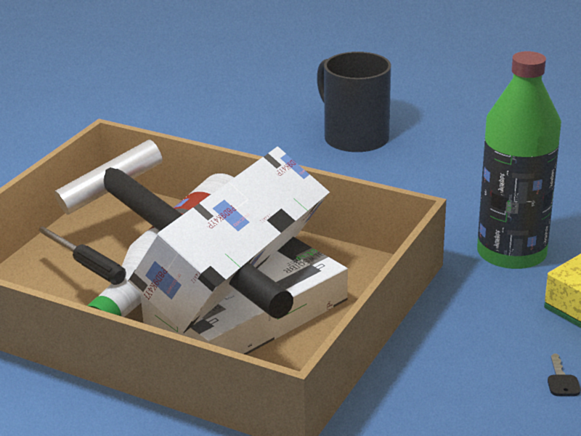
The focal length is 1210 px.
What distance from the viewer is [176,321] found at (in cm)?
102.2

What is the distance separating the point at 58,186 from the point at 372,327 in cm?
40.1

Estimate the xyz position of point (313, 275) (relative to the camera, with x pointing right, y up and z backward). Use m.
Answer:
(0.021, -0.053, -1.103)

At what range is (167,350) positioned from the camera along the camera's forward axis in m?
0.977

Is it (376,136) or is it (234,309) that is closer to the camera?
(234,309)

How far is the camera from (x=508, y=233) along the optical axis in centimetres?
115.8

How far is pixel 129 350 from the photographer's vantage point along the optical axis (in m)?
0.999

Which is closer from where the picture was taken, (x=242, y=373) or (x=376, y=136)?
(x=242, y=373)

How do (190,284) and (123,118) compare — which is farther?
(123,118)

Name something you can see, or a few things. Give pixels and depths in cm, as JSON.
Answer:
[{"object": "key", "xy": [562, 381], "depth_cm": 102.5}, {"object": "hammer", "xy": [162, 216], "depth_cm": 111.0}]

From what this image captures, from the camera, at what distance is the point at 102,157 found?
1.318 metres

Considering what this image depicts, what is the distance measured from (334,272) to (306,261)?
3.1 cm

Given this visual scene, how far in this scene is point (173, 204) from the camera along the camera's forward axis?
129.0 cm

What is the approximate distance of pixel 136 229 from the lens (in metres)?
1.248

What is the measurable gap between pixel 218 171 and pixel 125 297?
0.227 metres

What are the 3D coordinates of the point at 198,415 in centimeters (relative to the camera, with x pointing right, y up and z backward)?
(-7.6, -16.3, -99.7)

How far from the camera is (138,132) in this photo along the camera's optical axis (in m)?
1.280

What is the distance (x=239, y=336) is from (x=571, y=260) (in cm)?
31.7
